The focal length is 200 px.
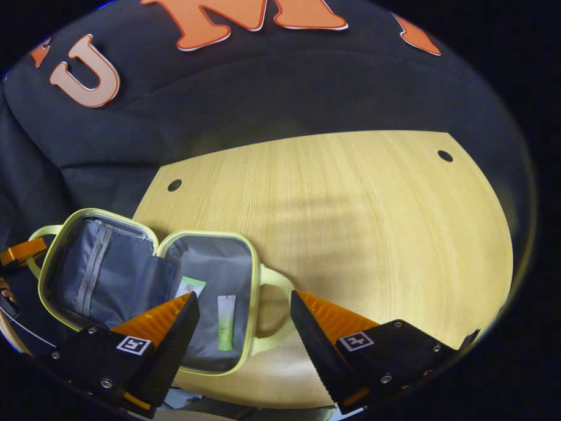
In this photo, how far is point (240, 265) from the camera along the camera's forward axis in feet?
1.189

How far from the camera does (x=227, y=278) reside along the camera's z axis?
352 millimetres

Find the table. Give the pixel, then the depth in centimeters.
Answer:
[366,232], 37.9 centimeters

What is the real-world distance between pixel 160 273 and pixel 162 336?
312mm

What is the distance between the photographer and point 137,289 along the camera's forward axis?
284 mm

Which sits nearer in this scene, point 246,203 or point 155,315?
point 155,315

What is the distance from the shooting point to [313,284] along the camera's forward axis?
335mm

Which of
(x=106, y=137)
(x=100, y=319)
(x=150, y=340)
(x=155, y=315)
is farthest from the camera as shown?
(x=106, y=137)

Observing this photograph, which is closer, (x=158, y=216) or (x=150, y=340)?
(x=150, y=340)

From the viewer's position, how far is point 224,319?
29.3 centimetres

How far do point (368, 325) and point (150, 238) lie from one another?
43.5cm

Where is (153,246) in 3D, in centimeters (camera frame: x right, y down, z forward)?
(-26.8, 8.9, 35.2)

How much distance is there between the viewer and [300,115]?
0.486 m

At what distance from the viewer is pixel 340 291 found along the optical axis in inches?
12.51

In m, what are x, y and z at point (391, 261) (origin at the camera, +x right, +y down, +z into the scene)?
(0.222, 0.108, 0.330)

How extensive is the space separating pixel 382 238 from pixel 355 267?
0.088 metres

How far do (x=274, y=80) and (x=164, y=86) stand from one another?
0.273 metres

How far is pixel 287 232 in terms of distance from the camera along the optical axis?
0.412m
